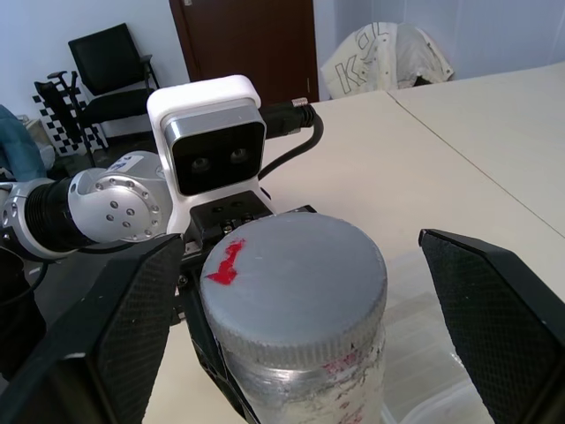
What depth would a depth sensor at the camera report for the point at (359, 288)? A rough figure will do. Approximately 9 cm
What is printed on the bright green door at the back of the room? The door at the back is dark brown, not bright green, and no print can be seen on it.
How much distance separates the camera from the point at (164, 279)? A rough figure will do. Approximately 8 cm
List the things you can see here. There is a jar with a grey lid, two dark gripper fingers, a white robot arm with a camera-like device, a black cable, a clear plastic container, a pale table, a white bag, a black chair and a door.
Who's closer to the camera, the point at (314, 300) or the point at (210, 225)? The point at (314, 300)
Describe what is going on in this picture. Two dark gripper fingers are on either side of a clear jar with a grey top that has a red mark on it, above a pale table. Behind it is a white robot arm with a camera-like device and a black cable attached. Further back are a black chair, a brown door and a crumpled white bag with dark lettering.
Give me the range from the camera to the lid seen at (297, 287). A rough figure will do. Approximately 9 cm
